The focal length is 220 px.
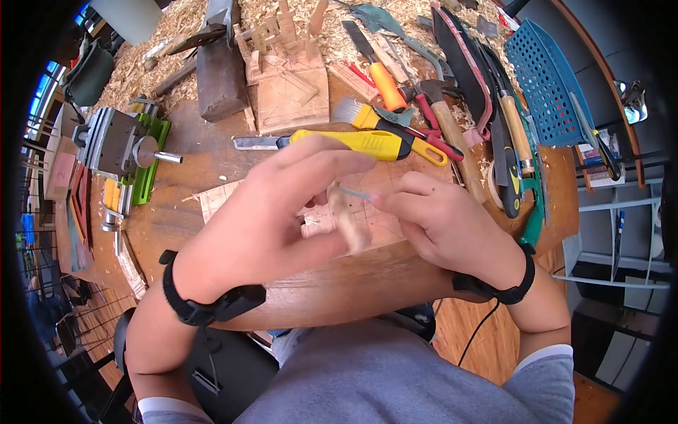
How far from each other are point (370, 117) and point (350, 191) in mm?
96

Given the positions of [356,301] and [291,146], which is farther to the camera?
[356,301]

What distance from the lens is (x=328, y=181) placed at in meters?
0.131

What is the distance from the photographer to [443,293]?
0.270m

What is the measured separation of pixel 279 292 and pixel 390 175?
7.81 inches

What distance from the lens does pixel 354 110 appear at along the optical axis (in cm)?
25.1

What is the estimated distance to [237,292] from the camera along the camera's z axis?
17.3 cm

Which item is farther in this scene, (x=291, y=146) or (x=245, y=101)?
(x=245, y=101)

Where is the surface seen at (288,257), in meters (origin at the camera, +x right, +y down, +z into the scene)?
(-0.038, 0.029, 0.135)

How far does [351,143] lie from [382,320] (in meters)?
0.329

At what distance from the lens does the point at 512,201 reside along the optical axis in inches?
9.87

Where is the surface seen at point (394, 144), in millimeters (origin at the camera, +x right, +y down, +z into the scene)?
(55, -77, 237)

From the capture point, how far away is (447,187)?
0.172m

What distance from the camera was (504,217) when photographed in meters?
0.281

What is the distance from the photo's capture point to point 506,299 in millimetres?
174

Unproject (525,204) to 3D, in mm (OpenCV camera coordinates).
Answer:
(315, -14, 287)

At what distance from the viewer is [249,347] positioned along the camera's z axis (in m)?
0.528

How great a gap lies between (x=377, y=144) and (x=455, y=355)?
142.6 cm

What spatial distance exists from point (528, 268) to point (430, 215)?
0.150m

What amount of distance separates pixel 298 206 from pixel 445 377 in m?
0.264
